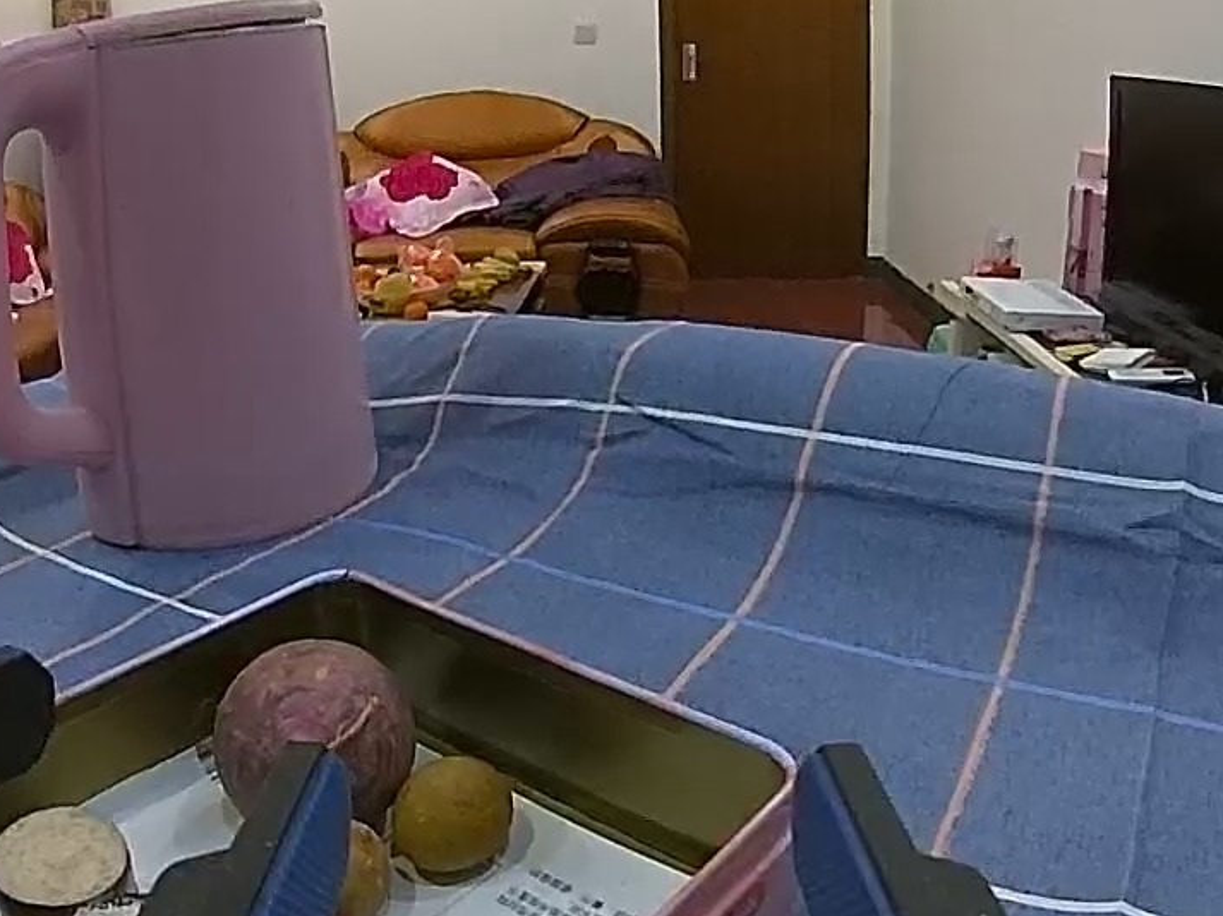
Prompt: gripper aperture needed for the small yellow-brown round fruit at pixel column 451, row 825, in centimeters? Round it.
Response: It measures about 3 cm.

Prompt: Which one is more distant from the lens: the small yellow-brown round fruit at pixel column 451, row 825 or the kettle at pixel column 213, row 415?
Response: The kettle is the farther one.

